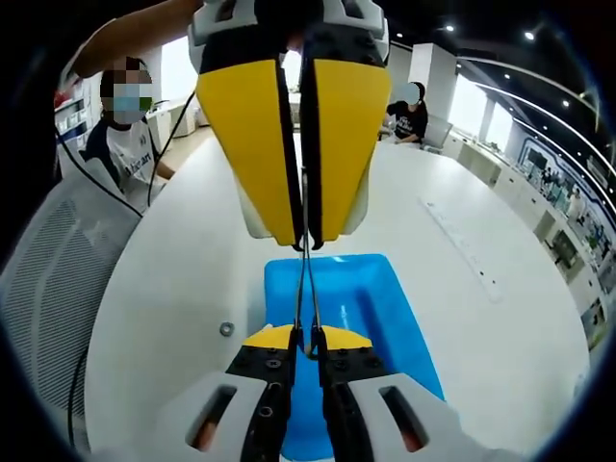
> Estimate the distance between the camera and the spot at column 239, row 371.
Approx. 2.3 inches.
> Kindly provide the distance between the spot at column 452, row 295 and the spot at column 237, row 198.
Approx. 15.0 inches.
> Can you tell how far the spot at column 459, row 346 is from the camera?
Approx. 6.6 inches.
